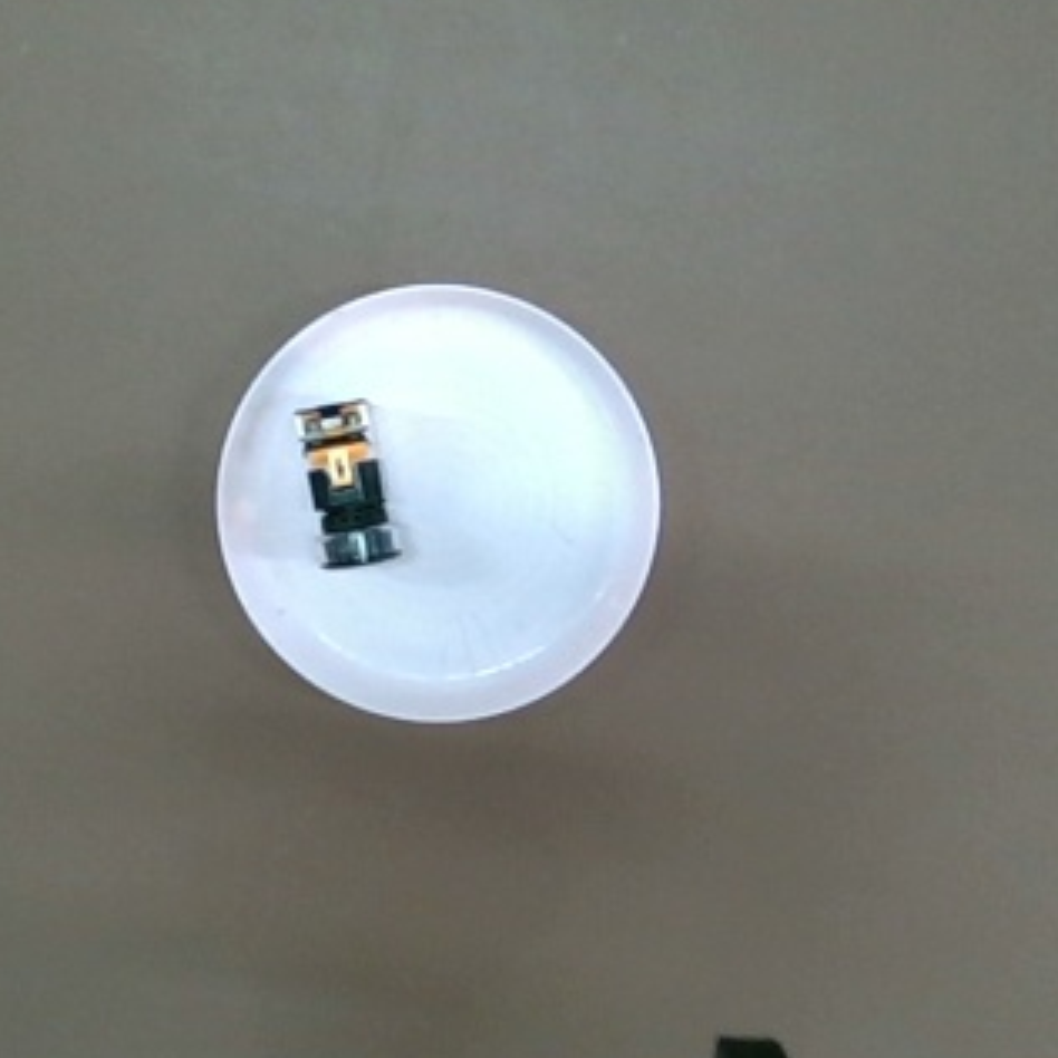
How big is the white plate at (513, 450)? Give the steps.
Physical size ~ 18.5 cm
Edges: (219, 503), (657, 503)
Size in the image = 657 - 219 = 438 px
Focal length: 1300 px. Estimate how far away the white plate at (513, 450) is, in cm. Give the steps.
Depth = focal length * physical size / size in the image = 1300 * 18.5 / 438 = 54.9 cm
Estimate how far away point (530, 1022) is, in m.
0.611
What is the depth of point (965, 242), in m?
0.527
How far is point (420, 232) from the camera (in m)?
0.534
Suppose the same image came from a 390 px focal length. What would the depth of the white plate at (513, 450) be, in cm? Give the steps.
Depth = focal length * physical size / size in the image = 390 * 18.5 / 438 = 16.5 cm
